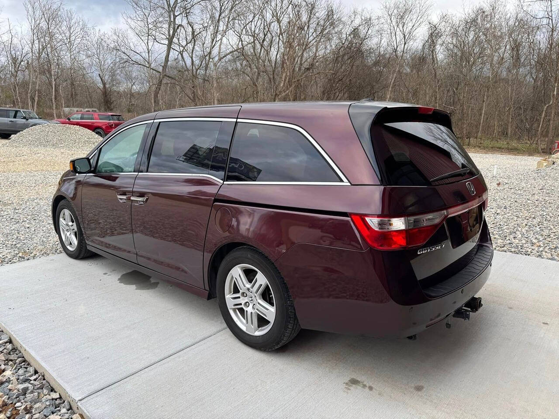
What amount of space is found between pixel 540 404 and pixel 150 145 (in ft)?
10.9

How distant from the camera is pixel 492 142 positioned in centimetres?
2859

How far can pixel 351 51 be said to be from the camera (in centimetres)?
2773

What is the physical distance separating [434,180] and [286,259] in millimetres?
996

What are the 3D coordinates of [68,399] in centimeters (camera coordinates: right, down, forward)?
(-122, 110, 235)

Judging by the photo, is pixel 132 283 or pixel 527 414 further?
pixel 132 283

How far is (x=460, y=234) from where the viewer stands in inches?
101

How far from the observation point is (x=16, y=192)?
9.41 m

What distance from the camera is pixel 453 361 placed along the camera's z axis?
2.70 metres

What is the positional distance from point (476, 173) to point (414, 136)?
0.77 metres

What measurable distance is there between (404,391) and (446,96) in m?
31.9

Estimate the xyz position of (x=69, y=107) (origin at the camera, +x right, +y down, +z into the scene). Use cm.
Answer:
(-2428, -1182, 4688)

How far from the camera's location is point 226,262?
2824mm

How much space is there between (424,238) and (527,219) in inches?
212

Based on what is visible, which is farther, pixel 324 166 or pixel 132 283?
pixel 132 283

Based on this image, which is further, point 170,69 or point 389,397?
point 170,69

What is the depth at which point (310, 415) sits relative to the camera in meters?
2.20

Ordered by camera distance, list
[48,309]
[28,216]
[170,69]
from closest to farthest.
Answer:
[48,309] < [28,216] < [170,69]

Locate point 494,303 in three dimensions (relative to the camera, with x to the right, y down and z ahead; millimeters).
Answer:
(1878, 823, 3553)

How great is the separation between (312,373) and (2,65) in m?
48.0

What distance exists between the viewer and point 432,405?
228cm

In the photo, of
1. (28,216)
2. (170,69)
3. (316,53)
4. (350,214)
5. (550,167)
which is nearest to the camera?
(350,214)

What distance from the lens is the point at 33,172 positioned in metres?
13.0
